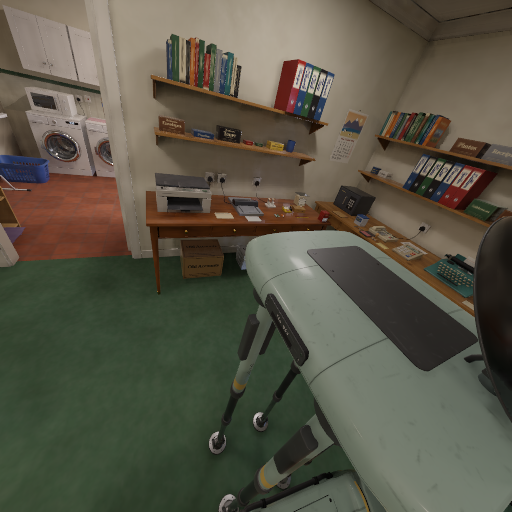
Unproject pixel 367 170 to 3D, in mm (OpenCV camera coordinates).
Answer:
(1445, -1108, 2668)

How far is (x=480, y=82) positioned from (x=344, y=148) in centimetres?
109.6

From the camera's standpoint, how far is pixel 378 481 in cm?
19.4

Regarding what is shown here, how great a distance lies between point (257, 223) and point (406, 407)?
1.63 metres

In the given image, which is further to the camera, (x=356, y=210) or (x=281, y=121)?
(x=356, y=210)

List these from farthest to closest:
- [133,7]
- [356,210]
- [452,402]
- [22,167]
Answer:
1. [22,167]
2. [356,210]
3. [133,7]
4. [452,402]

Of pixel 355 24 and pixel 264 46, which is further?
pixel 355 24

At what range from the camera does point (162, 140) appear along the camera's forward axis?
5.508ft

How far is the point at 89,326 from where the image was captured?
1530mm

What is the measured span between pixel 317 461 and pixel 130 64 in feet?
8.96

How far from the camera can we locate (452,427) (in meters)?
0.21

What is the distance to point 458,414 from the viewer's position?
8.76 inches

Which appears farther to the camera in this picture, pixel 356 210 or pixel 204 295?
pixel 356 210

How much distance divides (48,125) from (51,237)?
2116 mm

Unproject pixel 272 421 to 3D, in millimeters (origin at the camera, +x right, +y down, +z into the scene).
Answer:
(104, 1042, 1296)

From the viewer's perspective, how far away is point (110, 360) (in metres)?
1.38

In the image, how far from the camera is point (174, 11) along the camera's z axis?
4.264 ft

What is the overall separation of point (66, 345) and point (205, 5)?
242.6 centimetres

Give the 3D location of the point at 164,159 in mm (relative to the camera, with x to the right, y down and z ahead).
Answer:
(-784, -827, 1765)

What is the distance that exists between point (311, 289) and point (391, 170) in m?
2.75

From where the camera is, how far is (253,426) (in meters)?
1.25

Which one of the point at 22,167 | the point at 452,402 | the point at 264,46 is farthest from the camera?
the point at 22,167

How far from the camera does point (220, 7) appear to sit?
1.36 meters
